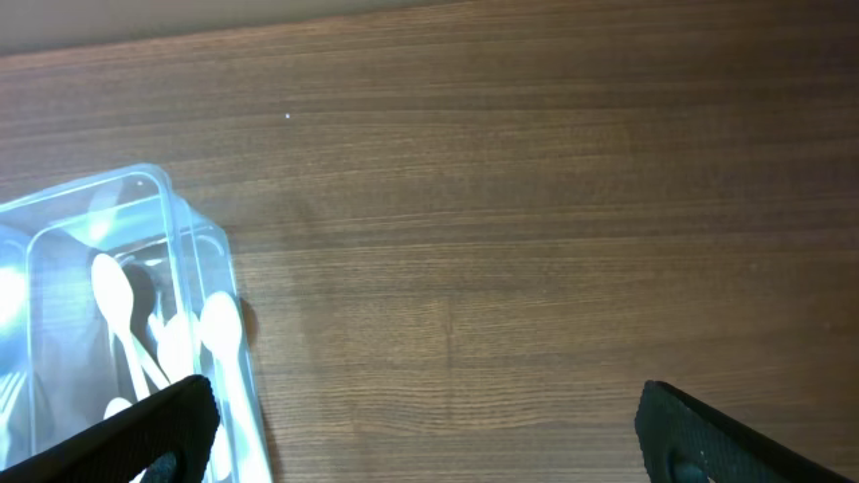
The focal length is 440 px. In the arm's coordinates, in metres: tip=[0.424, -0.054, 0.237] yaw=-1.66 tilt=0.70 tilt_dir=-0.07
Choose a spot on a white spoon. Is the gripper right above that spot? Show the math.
White spoon: at (112, 287)
Where the gripper would land: (433, 373)
Error right in the image: about -0.256 m
Error up in the image: about 0.064 m
Image right, in the arm's axes = (cos(yaw), sin(yaw)) = (cos(-1.66), sin(-1.66)) = (-0.089, -0.996)
Image up, in the arm's axes = (-sin(yaw), cos(yaw)) = (0.996, -0.089)
Move = error right * image right + error up * image up = -0.256 * (-0.089, -0.996) + 0.064 * (0.996, -0.089) = (0.087, 0.249) m
New position = tip + move = (0.424, -0.054) + (0.087, 0.249) = (0.511, 0.195) m
Length of the move = sqrt(0.087^2 + 0.249^2) = 0.264 m
Lined up (within 0.02 m)? 0.264 >= 0.02, so no
